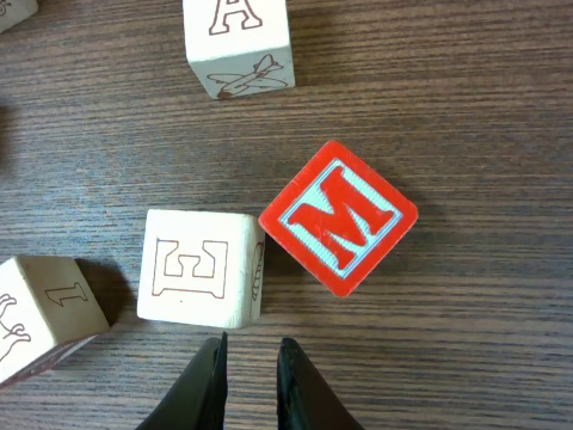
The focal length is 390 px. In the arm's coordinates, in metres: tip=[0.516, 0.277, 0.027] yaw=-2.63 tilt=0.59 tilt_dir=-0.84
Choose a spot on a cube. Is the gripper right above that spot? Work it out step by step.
Cube: pixel (25, 315)
Going straight down, the gripper lands at: (267, 333)
Error right in the picture ≈ -0.067 m
Error up in the picture ≈ 0.007 m
Picture right, in the arm's axes = (cos(yaw), sin(yaw)) = (cos(-2.63), sin(-2.63)) = (-0.872, -0.490)
Picture up, in the arm's axes = (-sin(yaw), cos(yaw)) = (0.490, -0.872)
Move = error right × picture right + error up × picture up = -0.067 × (-0.872, -0.490) + 0.007 × (0.490, -0.872) = (0.062, 0.027) m
New position = tip + move = (0.516, 0.277) + (0.062, 0.027) = (0.578, 0.304) m
Length of the move = √(0.062² + 0.027²) = 0.068 m
Lined up (within 0.02 m)? 0.068 ≥ 0.02, so no
